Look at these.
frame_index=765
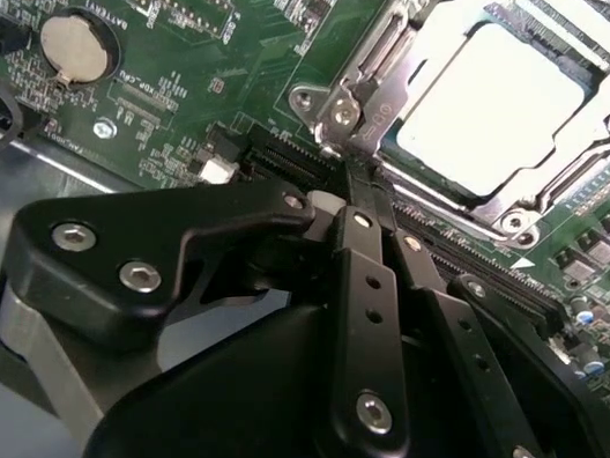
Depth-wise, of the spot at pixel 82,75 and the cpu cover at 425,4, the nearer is the cpu cover at 425,4.
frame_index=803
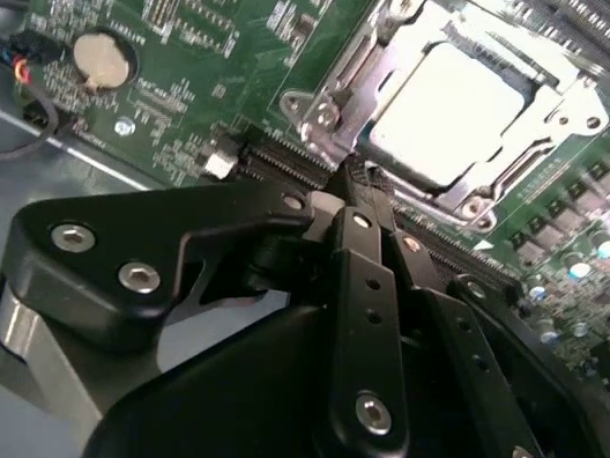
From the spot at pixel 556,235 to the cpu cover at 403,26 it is 10.6 cm.
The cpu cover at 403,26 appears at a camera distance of 14.2 cm.
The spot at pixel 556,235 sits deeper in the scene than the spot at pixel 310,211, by 6.5 cm.
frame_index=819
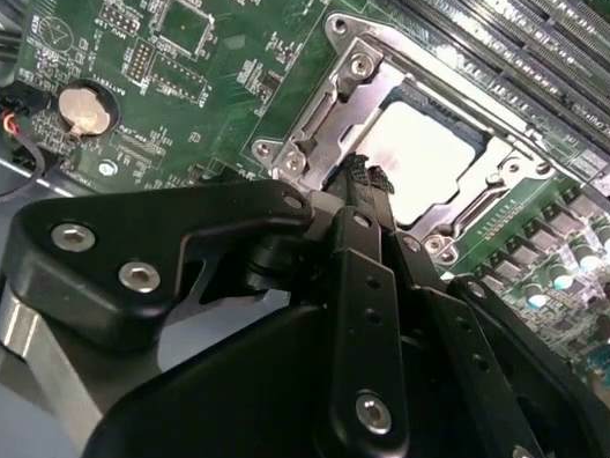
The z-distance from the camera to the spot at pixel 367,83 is 15.5 cm.
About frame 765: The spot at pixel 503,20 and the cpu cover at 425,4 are 2.1 cm apart.
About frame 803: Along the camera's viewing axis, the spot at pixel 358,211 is 12.3 cm out.
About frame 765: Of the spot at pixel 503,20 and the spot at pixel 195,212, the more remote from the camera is the spot at pixel 503,20.
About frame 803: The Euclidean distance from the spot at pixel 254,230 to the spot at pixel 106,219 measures 3.1 cm.
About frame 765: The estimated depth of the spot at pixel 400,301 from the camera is 10.6 cm.
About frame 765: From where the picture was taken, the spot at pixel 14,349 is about 7.7 cm away.
